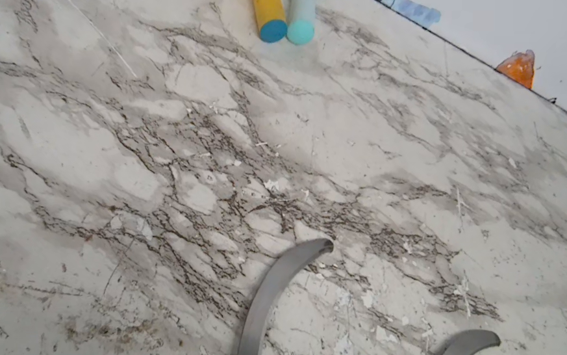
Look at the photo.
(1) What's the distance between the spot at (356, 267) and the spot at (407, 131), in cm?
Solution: about 16.2 centimetres
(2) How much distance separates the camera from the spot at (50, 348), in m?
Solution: about 0.201 metres
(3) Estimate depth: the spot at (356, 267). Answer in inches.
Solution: about 12.7 inches
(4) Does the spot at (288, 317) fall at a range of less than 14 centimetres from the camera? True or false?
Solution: false
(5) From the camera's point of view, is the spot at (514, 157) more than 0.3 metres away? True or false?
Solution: true
